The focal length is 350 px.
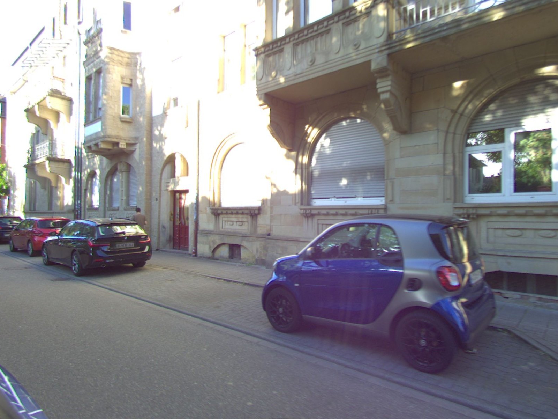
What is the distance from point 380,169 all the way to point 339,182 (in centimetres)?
105

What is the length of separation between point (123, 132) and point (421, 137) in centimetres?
1220

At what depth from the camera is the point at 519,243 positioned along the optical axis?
566 cm

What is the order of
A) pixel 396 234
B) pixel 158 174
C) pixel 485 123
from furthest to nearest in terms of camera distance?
pixel 158 174, pixel 485 123, pixel 396 234

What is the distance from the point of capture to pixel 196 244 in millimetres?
12095

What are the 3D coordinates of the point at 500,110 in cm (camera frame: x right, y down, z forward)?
(392, -170, 611)

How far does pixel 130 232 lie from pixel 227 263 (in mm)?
2801

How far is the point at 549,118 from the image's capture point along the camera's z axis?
5650 mm

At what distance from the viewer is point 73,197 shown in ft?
64.5

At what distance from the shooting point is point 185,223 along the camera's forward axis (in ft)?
44.2

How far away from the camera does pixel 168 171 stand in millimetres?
13893

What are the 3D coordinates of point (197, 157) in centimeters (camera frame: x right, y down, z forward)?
(-282, -177, 1215)

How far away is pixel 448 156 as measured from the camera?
21.2 ft

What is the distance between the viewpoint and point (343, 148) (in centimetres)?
821

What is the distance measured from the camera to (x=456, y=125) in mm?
6400

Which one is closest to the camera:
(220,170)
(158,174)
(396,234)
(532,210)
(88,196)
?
(396,234)

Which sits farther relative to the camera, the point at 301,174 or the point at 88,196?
the point at 88,196

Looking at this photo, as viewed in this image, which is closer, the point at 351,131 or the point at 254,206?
the point at 351,131

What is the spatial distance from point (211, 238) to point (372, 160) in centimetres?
605

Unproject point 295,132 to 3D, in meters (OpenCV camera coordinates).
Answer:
(0.43, -1.91, 8.87)

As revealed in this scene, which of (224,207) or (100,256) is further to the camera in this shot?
(224,207)

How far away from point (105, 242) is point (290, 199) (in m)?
4.77

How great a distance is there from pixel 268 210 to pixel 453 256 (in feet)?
22.3
